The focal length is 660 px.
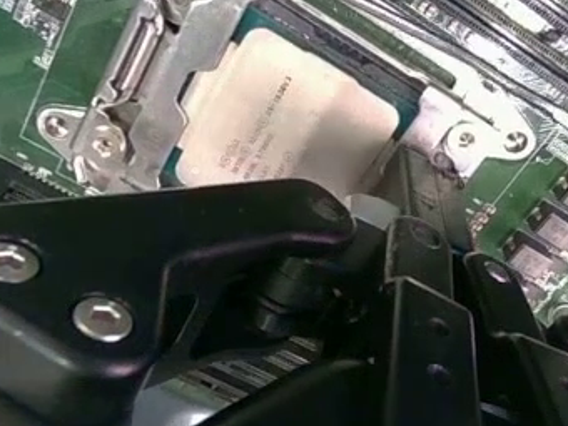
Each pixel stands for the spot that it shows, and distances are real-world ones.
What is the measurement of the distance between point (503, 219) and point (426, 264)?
60mm

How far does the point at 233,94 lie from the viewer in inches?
5.87

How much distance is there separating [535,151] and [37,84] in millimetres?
119

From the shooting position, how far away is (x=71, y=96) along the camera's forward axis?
16.3cm

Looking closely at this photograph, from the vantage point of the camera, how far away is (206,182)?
0.528 feet

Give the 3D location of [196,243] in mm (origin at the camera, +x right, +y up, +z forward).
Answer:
(-12, -4, 93)

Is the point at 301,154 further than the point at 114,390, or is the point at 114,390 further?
the point at 301,154

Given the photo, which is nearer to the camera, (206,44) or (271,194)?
(271,194)

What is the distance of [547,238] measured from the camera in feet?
0.519

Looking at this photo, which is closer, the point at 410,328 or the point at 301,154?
the point at 410,328

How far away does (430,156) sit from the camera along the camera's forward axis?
0.156 meters

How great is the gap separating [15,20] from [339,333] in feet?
0.337

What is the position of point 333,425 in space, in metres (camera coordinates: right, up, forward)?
(0.006, -0.025, 0.077)

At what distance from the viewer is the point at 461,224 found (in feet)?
0.464

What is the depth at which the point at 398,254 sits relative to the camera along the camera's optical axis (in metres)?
0.113

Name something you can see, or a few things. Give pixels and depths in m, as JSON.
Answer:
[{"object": "cpu", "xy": [286, 117], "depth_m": 0.150}]

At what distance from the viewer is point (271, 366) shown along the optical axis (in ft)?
0.627

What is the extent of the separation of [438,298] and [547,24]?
0.249 feet
